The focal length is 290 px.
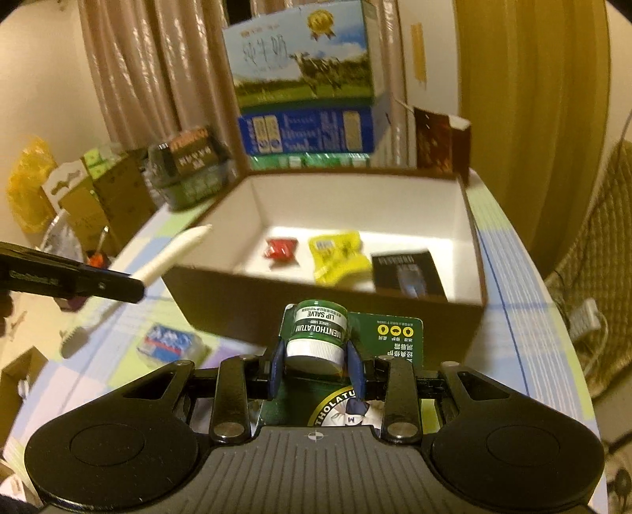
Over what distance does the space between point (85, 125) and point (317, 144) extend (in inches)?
66.77

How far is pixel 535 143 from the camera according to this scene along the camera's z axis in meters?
0.54

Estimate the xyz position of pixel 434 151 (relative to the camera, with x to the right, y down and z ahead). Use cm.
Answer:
(23.5, -23.7, 51.3)

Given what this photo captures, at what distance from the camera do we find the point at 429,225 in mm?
426

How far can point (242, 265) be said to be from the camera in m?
0.46

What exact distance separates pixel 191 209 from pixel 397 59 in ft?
3.57

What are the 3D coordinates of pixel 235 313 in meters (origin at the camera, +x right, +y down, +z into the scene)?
(-0.085, 0.044, 0.304)

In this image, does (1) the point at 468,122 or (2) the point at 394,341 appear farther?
(1) the point at 468,122

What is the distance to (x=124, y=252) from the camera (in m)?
0.55

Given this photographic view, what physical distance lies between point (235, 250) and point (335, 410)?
376mm

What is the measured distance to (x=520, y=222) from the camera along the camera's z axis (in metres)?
0.71

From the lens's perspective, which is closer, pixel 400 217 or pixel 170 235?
pixel 400 217

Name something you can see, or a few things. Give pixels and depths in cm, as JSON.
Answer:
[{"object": "blue floss box", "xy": [170, 344], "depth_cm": 31.7}, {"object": "green lip salve pack", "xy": [320, 336], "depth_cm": 11.4}]

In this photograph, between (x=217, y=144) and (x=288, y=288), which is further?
(x=217, y=144)

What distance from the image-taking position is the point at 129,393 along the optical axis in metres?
0.06

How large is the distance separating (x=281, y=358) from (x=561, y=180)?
0.89 meters

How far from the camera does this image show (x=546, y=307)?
0.31 metres

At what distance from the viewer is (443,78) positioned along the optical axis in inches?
23.71
